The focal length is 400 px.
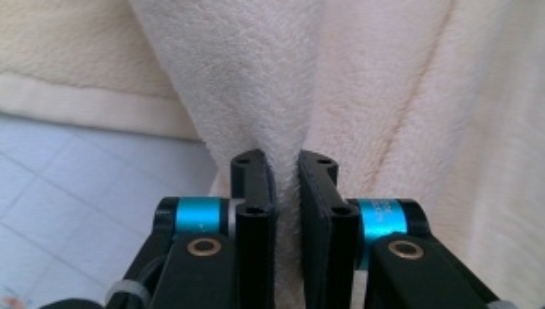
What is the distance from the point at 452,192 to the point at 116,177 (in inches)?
5.08

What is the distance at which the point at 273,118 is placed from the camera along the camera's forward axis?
116 mm

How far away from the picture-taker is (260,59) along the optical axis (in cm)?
12.0

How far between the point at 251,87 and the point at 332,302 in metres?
0.065

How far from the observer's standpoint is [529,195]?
6.69 inches

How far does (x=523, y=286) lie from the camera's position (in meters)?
0.150

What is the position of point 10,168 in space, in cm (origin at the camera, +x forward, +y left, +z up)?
(13.2, 9.1, -0.5)

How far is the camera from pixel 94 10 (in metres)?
0.172

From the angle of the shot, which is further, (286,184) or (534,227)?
(534,227)

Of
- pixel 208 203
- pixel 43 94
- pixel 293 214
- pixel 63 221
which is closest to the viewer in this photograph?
pixel 208 203

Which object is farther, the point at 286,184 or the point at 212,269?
the point at 286,184

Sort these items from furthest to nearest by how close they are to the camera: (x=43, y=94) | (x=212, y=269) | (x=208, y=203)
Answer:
(x=43, y=94), (x=208, y=203), (x=212, y=269)

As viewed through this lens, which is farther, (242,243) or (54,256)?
(54,256)

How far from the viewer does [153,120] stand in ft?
0.500

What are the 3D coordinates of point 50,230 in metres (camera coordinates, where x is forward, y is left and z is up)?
(0.125, 0.073, -0.025)

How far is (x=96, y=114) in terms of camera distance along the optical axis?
5.85 inches

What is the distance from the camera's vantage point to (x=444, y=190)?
0.532 feet

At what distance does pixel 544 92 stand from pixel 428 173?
9.7cm

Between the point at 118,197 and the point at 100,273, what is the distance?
0.026 meters

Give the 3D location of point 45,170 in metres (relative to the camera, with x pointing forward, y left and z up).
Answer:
(0.134, 0.080, -0.005)

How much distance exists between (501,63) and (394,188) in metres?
0.110

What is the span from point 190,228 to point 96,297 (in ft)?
0.197

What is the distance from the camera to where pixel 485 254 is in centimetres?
15.3
